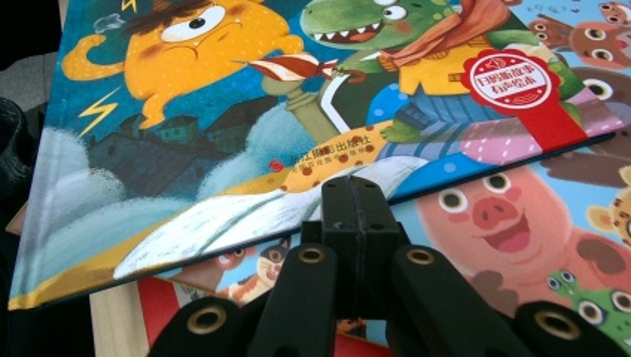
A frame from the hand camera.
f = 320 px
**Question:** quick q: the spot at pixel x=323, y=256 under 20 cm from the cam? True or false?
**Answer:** true

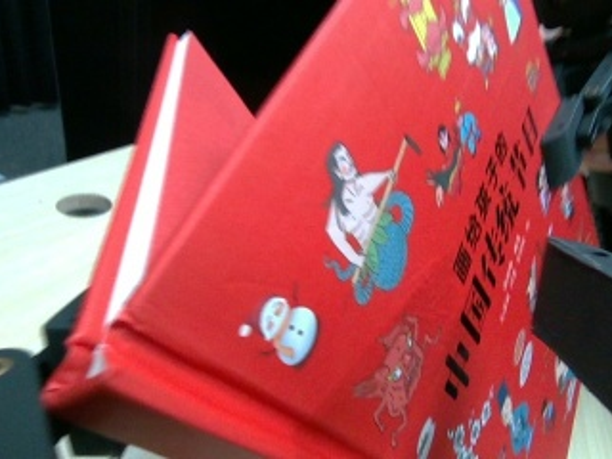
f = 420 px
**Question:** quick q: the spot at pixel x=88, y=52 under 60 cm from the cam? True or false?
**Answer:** false

